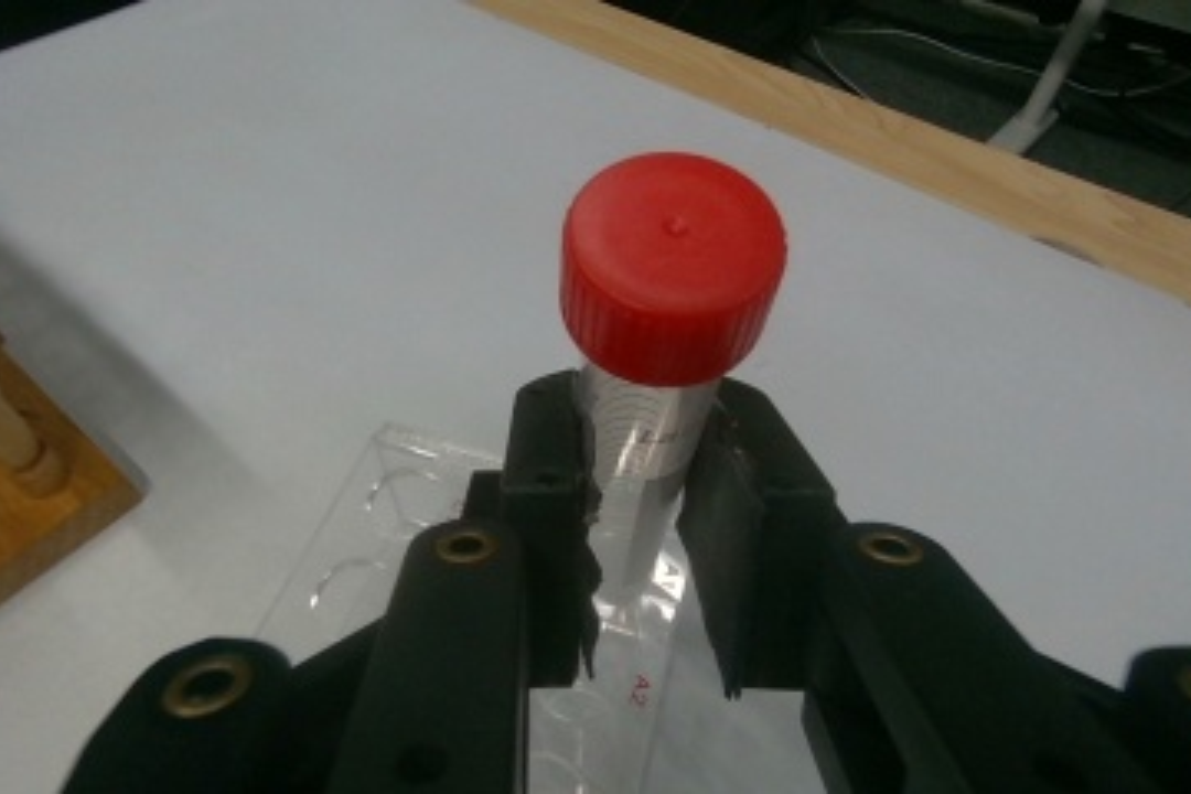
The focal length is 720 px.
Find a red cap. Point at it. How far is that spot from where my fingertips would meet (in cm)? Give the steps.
Where the fingertips would meet: pixel (621, 438), depth ≈ 11.2 cm
Red cap: pixel (676, 233), depth ≈ 5.5 cm
Forward = object depth − fingertip depth = 5.5 − 11.2 = -5.7 cm
Right of the fingertips ≈ 0.0 cm
Down from the fingertips ≈ -1.9 cm
Straight-line distance = √(forward² + right² + down²) = √((-5.7)² + 0.0² + (-1.9)²) = 6.0 cm
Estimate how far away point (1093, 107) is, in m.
1.574
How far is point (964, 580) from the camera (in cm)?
6.5
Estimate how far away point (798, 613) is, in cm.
7.7
